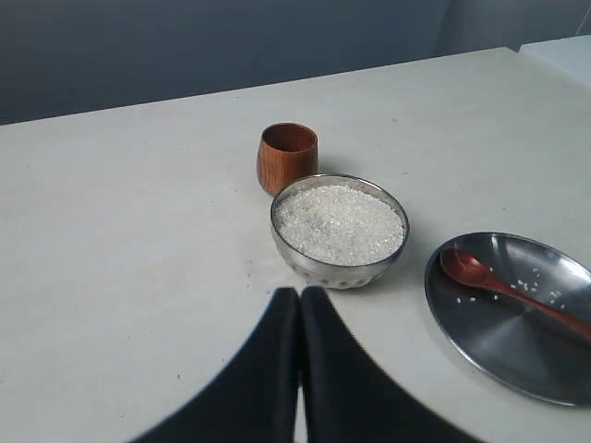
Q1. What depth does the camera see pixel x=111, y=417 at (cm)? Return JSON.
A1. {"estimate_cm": 35.7}

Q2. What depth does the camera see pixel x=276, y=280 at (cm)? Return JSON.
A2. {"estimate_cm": 47.3}

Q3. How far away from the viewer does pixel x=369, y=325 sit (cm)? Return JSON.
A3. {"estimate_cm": 43.9}

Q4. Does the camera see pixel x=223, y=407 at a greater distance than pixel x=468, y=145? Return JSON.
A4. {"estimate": false}

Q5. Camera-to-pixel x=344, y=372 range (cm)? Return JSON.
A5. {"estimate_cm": 7.7}

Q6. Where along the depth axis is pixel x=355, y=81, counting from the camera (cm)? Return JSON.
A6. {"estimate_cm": 85.4}

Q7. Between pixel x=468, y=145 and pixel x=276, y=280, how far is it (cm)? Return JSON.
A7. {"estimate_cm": 40.9}

